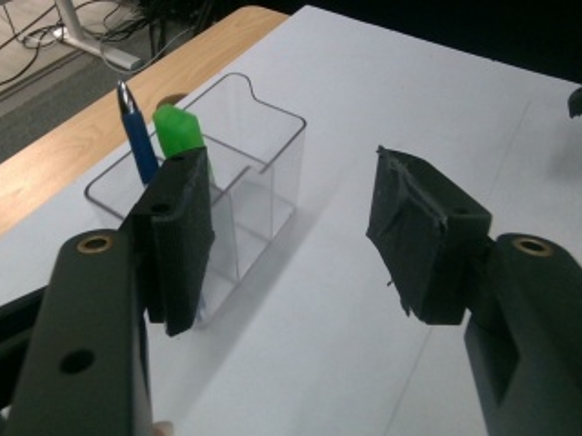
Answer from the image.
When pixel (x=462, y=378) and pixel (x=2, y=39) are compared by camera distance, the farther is pixel (x=2, y=39).
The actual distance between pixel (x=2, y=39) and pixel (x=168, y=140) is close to 217.7 centimetres.
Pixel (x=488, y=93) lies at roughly 42.8 centimetres from the camera.
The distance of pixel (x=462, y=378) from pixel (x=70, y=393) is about 24.6 centimetres.
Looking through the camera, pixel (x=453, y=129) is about 39.0 centimetres away.
